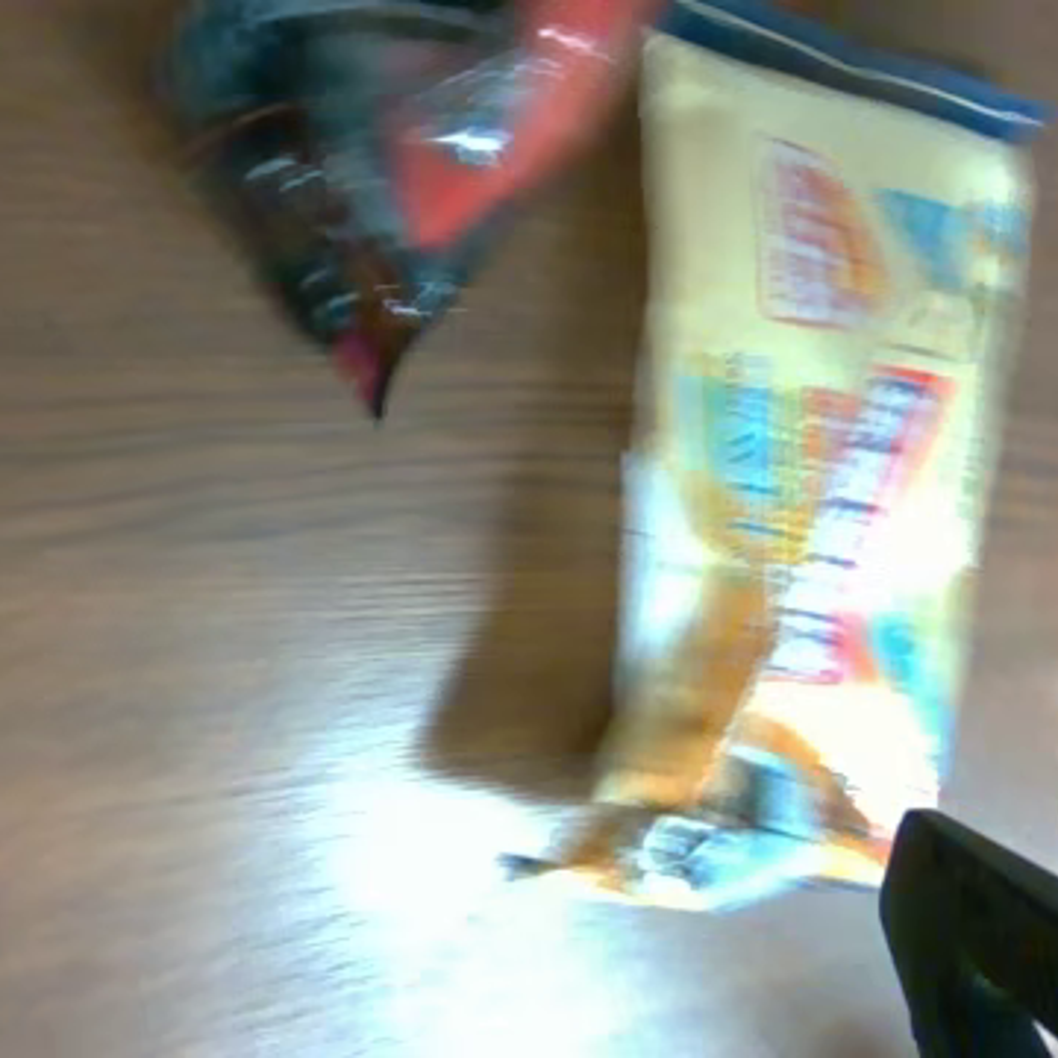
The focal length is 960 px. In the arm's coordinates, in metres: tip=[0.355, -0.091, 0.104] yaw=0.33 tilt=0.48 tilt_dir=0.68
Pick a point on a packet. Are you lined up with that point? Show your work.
Packet: at (841, 201)
Where the gripper would land: (169, 547)
Offset right in the image ≈ 0.154 m
Offset up in the image ≈ 0.070 m
Image right, in the arm's axes = (cos(yaw), sin(yaw)) = (cos(0.33), sin(0.33)) = (0.946, 0.324)
Image up, in the arm's axes = (-sin(yaw), cos(yaw)) = (-0.324, 0.946)
Move = offset right * image right + offset up * image up = 0.154 * (0.946, 0.324) + 0.070 * (-0.324, 0.946) = (0.123, 0.116) m
New position = tip + move = (0.355, -0.091) + (0.123, 0.116) = (0.478, 0.025) m
Length of the move = sqrt(0.123^2 + 0.116^2) = 0.169 m
Lined up (within 0.02 m)? 0.169 >= 0.02, so no
